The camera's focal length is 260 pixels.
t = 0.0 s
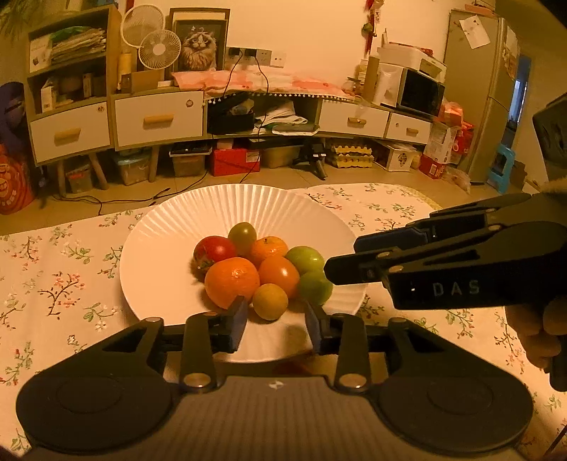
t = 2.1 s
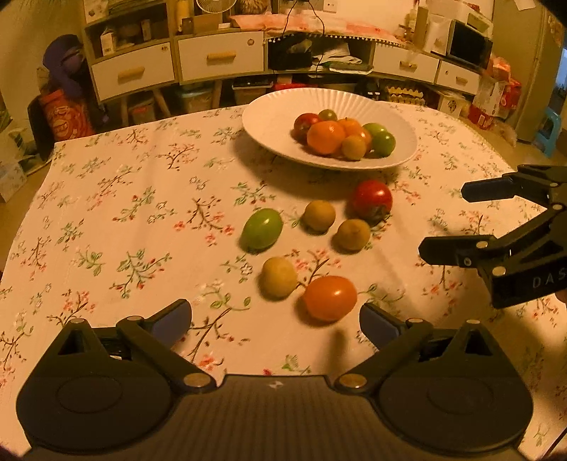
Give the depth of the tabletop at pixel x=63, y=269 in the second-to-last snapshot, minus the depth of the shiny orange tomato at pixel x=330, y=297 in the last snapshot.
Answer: 50 millimeters
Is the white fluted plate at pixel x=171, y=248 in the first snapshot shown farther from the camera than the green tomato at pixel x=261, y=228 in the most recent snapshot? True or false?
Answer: True
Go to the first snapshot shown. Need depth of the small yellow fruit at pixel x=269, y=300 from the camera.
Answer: 181 millimeters
